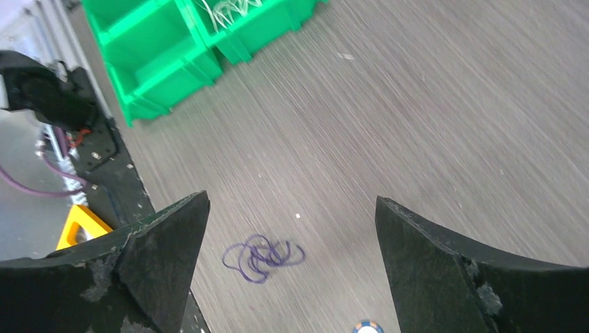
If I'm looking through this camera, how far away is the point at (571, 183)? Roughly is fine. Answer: 35 centimetres.
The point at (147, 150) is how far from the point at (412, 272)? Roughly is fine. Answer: 49 centimetres.
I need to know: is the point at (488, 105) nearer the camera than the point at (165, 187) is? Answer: Yep.
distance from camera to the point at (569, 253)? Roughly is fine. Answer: 34 centimetres.
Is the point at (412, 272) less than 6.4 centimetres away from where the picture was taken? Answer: Nope.
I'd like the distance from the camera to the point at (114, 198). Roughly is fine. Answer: 49 centimetres.
